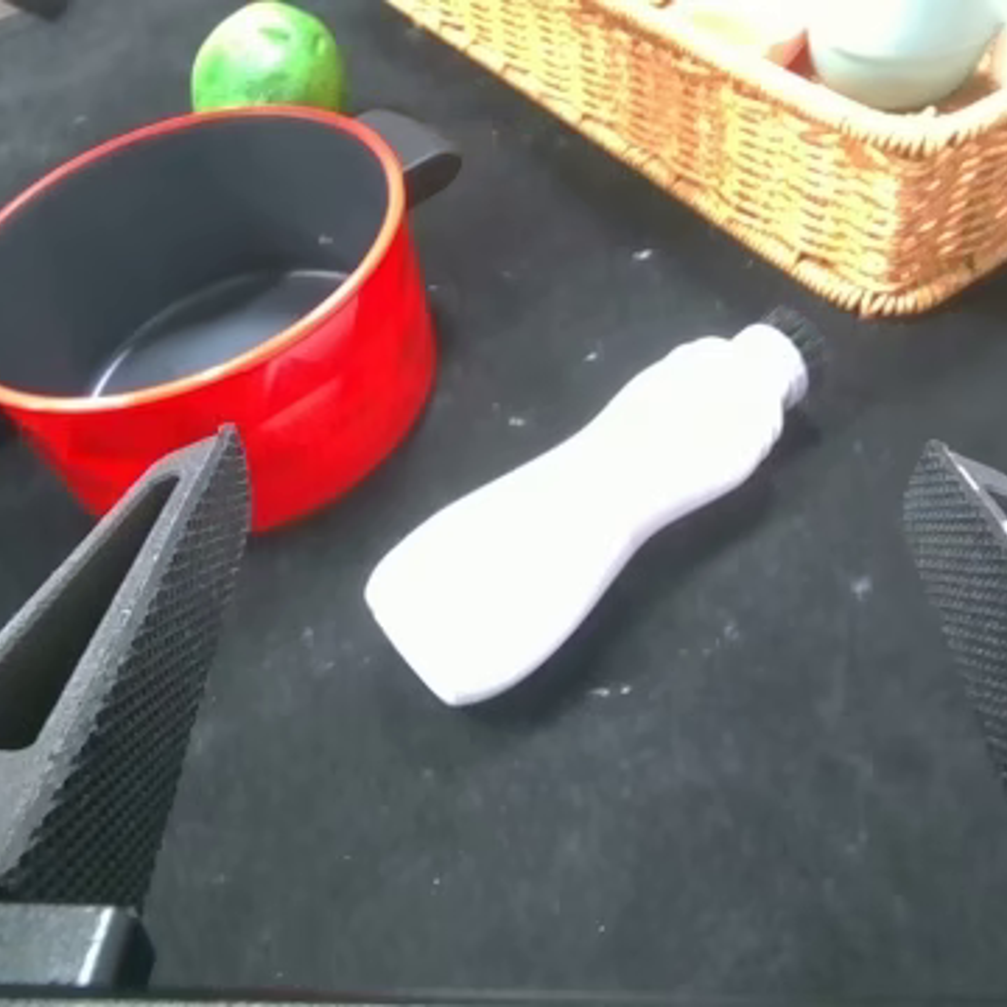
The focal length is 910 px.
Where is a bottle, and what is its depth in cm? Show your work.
Location: (583, 518)
Endpoints: (404, 656), (795, 343)
Apparent span = sqrt((795 - 404)**2 + (656 - 343)**2) = 501 px
Physical span ~ 14.1 cm
Distance = focal length * physical span / apparent span = 910 * 14.1 / 501 = 25.6 cm
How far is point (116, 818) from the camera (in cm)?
8.5
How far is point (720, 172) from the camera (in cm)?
32.8
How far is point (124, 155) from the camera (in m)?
0.322
